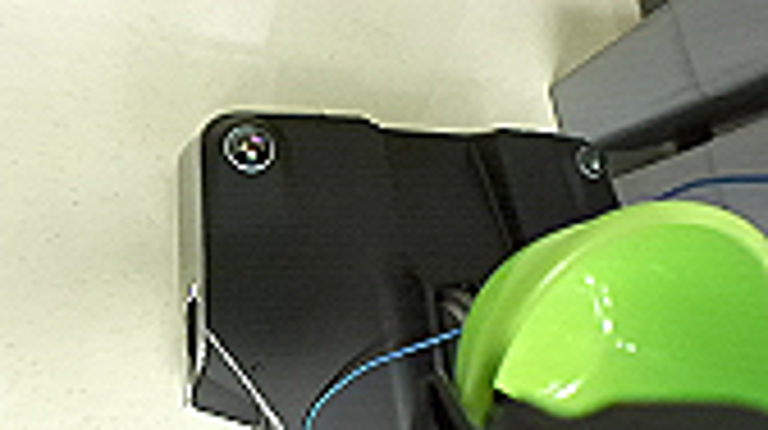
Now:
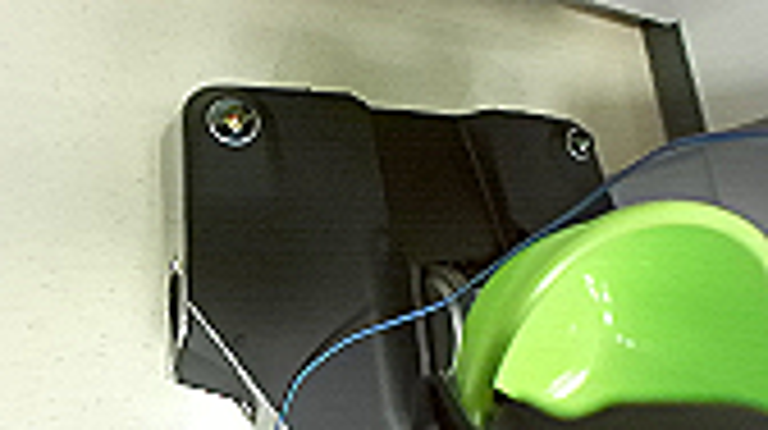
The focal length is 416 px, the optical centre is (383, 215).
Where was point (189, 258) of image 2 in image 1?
[208, 286]
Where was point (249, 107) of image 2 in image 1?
[265, 134]
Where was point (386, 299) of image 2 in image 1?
[401, 325]
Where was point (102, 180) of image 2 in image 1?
[119, 202]
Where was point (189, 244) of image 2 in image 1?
[207, 272]
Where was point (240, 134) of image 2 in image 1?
[255, 162]
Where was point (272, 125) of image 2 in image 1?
[286, 151]
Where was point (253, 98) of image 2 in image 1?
[270, 124]
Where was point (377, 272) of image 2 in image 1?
[392, 296]
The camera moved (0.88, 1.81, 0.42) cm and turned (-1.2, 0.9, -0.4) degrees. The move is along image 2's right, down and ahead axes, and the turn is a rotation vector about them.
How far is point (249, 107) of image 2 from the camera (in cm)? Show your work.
In image 1: (265, 134)
Lens distortion: small
With the camera's turn undone = (265, 134) rotated by (1.2, -0.9, 0.4) degrees = (258, 124)
Disparity in y = 124 - 107 = 17 px
Pixels from centre = 124 - 215 = -91 px
Depth = (focal length * move down - pixels from centre * move ahead) / disparity = (416 * 1.81 - (-91) * 0.42) / 17 = (752.96 - (-38.22)) / 17 = 791.18 / 17 = 46.5 cm
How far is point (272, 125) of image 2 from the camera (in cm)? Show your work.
In image 1: (286, 151)
Lens distortion: small
With the camera's turn undone = (286, 151) rotated by (1.2, -0.9, 0.4) degrees = (279, 141)
Disparity in y = 141 - 125 = 16 px
Pixels from centre = 141 - 215 = -74 px
Depth = (focal length * move down - pixels from centre * move ahead) / disparity = (416 * 1.81 - (-74) * 0.42) / 16 = (752.96 - (-31.08)) / 16 = 784.04 / 16 = 49.0 cm
